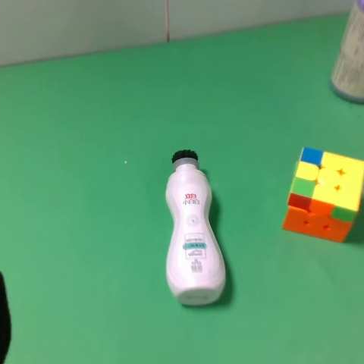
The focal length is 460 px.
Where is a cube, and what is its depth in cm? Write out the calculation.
Pixel: (325, 193)
Edge pixels: (316, 236), (335, 154)
Size in pixels = √((335 − 316)² + (236 − 154)²) = 84 px
True size ≈ 6.3 cm
Depth = focal length × true size ÷ size in pixels = 460 × 6.3 ÷ 84 = 34.5 cm
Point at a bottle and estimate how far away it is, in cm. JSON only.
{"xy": [192, 231], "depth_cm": 33.0}
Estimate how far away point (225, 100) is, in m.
0.465
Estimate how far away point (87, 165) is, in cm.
42.4
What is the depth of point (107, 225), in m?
0.377
